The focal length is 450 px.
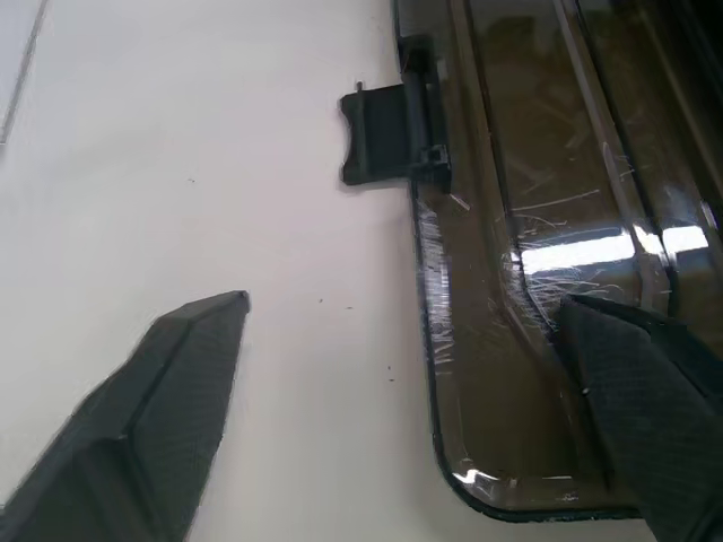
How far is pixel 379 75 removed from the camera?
0.458 ft

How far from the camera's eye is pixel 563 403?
89mm

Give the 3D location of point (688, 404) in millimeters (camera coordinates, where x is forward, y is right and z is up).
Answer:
(61, 45, -18)

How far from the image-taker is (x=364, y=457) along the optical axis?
9.5 centimetres

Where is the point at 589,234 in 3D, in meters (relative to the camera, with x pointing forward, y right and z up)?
(0.104, 0.053, 0.009)

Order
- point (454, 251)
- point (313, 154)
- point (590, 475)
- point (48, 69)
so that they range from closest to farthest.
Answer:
point (590, 475) < point (454, 251) < point (313, 154) < point (48, 69)

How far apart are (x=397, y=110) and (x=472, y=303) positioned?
6.1cm

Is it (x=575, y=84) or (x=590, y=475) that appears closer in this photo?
(x=590, y=475)

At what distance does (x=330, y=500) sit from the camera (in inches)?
3.66

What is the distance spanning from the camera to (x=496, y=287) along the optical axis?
0.335ft

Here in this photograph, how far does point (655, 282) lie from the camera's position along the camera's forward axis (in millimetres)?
97

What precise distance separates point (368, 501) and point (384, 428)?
15 millimetres

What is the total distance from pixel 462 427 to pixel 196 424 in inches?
2.04

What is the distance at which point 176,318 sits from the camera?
79mm

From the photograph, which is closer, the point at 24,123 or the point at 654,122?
the point at 654,122

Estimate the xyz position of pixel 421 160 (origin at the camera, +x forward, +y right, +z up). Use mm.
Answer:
(115, 15, 29)

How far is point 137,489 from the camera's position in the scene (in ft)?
0.197

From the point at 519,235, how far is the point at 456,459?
0.171 ft

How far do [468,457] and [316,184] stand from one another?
0.082 meters

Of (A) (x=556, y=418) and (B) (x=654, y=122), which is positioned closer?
(A) (x=556, y=418)

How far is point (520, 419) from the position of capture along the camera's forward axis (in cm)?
9.1

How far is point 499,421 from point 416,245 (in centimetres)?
4.5

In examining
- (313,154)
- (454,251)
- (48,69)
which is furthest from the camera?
(48,69)
